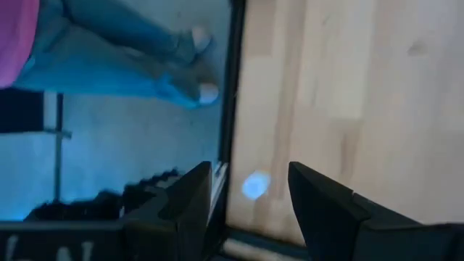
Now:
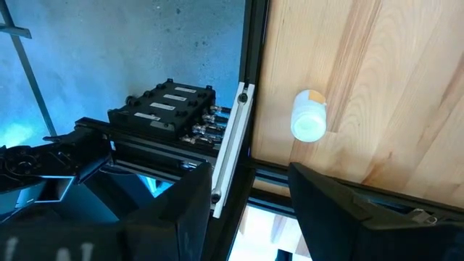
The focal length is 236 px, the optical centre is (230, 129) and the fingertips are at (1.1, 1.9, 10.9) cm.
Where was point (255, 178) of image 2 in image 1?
[227, 241]
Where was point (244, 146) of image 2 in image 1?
[218, 212]
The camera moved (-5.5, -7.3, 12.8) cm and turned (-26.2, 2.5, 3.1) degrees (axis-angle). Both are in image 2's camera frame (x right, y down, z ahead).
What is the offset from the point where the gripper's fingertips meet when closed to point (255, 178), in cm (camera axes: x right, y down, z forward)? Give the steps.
Same point in image 1: (227, 241)
Lens distortion: small
Corrected for the turn = (227, 241) rotated by (26.2, -2.5, -3.1) degrees = (220, 126)
Shift in y = 126 - 178 = -52 px
Pixels from centre = 126 - 129 = -3 px
Depth = (focal length · move down - pixels from centre · move ahead) / shift = (236 · (-7.3) - (-3) · 12.8) / (-52) = (-1722.8 - (-38.4)) / (-52) = -1684.4 / (-52) = 32.4 cm
Right of the camera = (x - centre x) · depth / focal length = (255 - 230) · 32.4 / 236 = 3.4 cm
Down from the camera = (y - centre y) · depth / focal length = (178 - 129) · 32.4 / 236 = 6.7 cm
From the fingertips = (right, down, depth) - fingertips = (3.4, 6.7, 32.4) - (1.1, 1.9, 10.9) = (2.3, 4.8, 21.5) cm
If I closed now, would that point be between the fingertips? no
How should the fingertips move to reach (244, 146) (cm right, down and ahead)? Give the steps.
Same point in image 1: (218, 212)
Lens distortion: small
Corrected for the turn = (218, 212) rotated by (26.2, -2.5, -3.1) degrees = (210, 102)
Shift in y = 102 - 146 = -44 px
Pixels from centre = 102 - 129 = -27 px
Depth = (focal length · move down - pixels from centre · move ahead) / shift = (236 · (-7.3) - (-27) · 12.8) / (-44) = (-1722.8 - (-345.6)) / (-44) = -1377.2 / (-44) = 31.3 cm
Right of the camera = (x - centre x) · depth / focal length = (244 - 230) · 31.3 / 236 = 1.9 cm
Down from the camera = (y - centre y) · depth / focal length = (146 - 129) · 31.3 / 236 = 2.3 cm
From the fingertips = (right, down, depth) - fingertips = (1.9, 2.3, 31.3) - (1.1, 1.9, 10.9) = (0.8, 0.4, 20.4) cm
If I closed now, would that point be between the fingertips? no
